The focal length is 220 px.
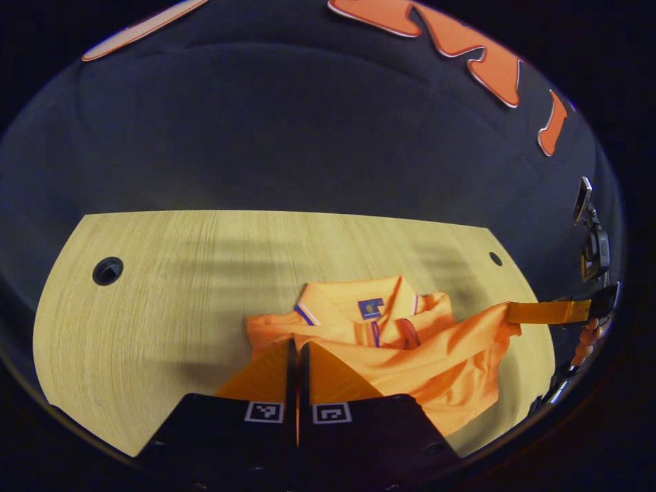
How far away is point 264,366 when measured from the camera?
0.098m

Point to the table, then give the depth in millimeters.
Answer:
(169, 272), 233 millimeters

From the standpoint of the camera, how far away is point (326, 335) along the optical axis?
22.8 centimetres

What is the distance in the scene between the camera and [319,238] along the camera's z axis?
1.150 feet

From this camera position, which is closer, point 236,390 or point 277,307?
point 236,390

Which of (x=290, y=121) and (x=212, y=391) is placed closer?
(x=212, y=391)

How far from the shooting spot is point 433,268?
38.1 cm

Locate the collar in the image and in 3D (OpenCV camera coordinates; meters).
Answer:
(363, 308), at (0.048, 0.091, 0.271)

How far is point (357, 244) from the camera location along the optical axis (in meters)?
0.365

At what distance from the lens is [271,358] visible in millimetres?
108

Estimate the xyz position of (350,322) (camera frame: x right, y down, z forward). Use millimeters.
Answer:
(30, 103, 249)

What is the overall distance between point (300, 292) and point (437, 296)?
218 mm

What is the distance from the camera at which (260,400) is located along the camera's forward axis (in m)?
0.067

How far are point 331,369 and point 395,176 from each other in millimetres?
333

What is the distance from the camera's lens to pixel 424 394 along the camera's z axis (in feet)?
0.609

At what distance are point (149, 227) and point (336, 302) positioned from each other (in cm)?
32.3

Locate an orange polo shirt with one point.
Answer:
(406, 356)

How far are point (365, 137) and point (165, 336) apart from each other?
0.382 m

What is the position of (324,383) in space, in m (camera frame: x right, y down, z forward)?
(0.001, 0.076, 0.087)
